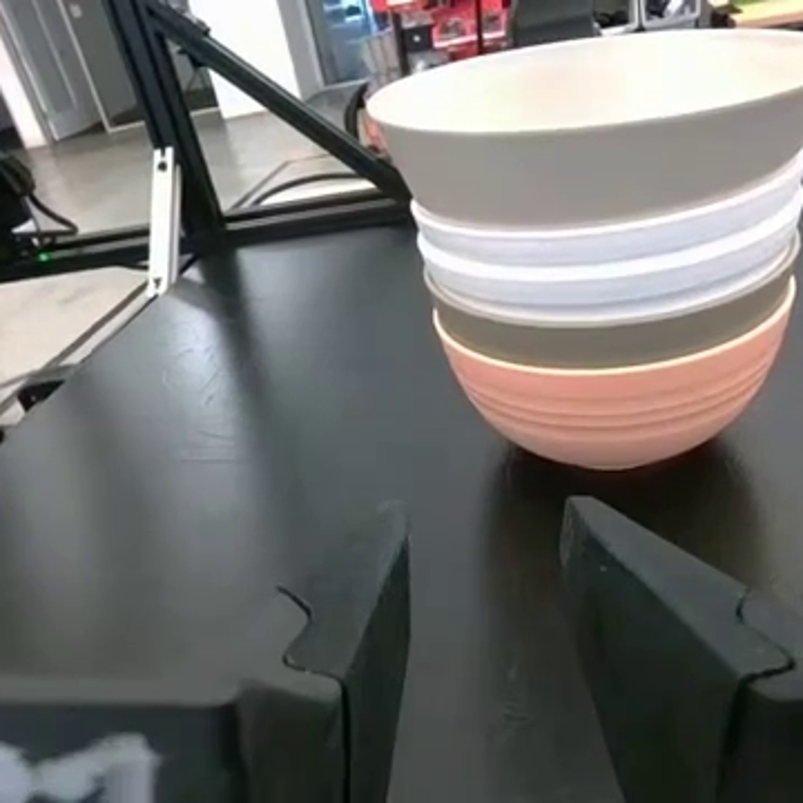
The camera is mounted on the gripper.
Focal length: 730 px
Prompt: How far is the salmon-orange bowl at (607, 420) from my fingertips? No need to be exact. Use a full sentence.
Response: From the fingertips, the distance to the salmon-orange bowl comes to 169 millimeters.

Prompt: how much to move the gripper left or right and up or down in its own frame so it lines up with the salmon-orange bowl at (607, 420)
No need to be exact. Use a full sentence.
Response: It's 60 millimeters right and 42 millimeters down in the gripper's frame.

